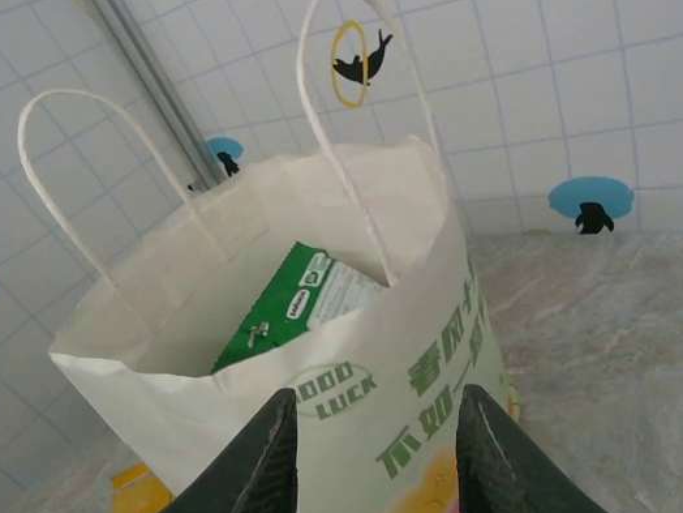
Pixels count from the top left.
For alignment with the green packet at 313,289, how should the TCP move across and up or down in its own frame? The gripper should go 4.0 centimeters to the left and 10.7 centimeters down.
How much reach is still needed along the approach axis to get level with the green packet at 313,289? 20.8 centimeters in the pointing direction.
